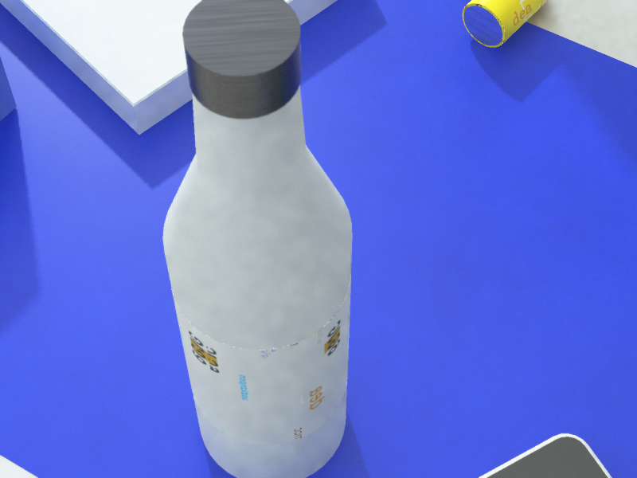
Is the bottle at x=259, y=251 or is pixel x=365, y=111 the farther one from the camera?
I'd go with pixel x=365, y=111.

What's the distance to pixel x=446, y=284 from the camera position?
543 mm or so.

Give me the range from the camera to pixel x=40, y=10.
Looks like 601 mm.

distance camera pixel x=302, y=330
Depth: 393 mm.

What's the camera depth reading for pixel x=475, y=384?
Roughly 517 mm from the viewpoint.

Estimate how far from the lens pixel x=212, y=443 is.
I'd say 484 mm.

what depth is pixel x=202, y=404 at
Approximately 457 mm.

